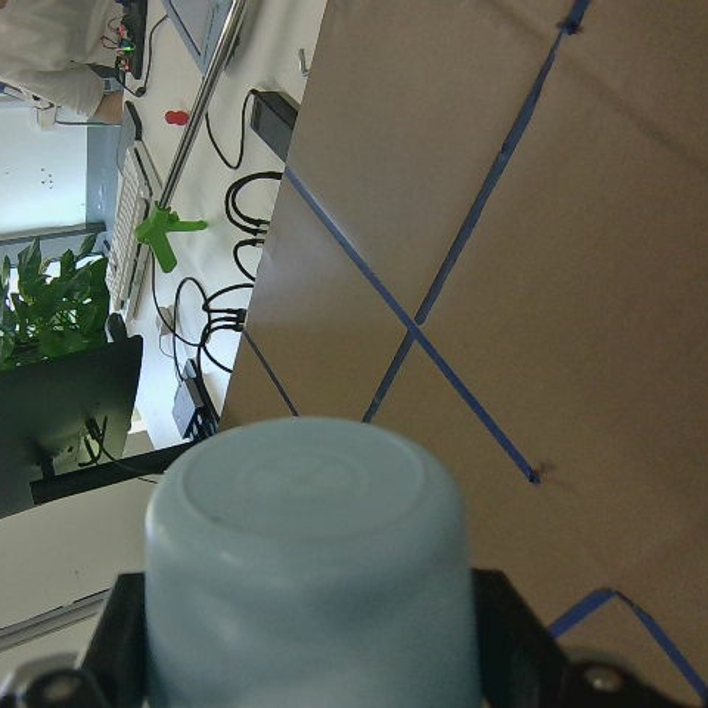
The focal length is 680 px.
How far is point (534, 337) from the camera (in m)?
0.47
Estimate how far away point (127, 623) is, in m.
0.13
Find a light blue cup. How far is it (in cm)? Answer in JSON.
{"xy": [307, 568], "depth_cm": 10.4}
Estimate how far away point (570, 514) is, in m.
0.48
